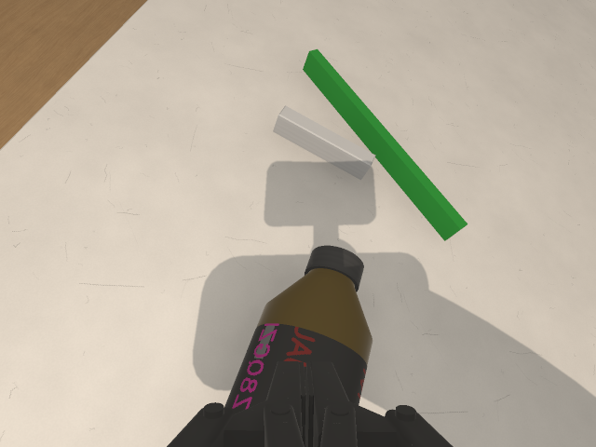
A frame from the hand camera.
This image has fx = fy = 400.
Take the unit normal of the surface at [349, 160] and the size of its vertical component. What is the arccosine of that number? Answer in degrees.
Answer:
89°
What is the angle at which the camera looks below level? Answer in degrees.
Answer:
57°
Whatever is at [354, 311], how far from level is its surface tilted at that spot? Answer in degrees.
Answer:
38°
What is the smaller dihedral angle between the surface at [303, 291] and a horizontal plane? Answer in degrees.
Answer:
49°
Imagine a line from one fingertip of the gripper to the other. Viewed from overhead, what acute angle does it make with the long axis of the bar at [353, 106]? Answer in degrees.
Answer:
54°
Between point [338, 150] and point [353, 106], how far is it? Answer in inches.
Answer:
1.9 inches
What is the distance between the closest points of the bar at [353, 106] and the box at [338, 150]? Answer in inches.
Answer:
0.6 inches
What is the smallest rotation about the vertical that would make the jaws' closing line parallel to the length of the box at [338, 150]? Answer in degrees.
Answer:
24°
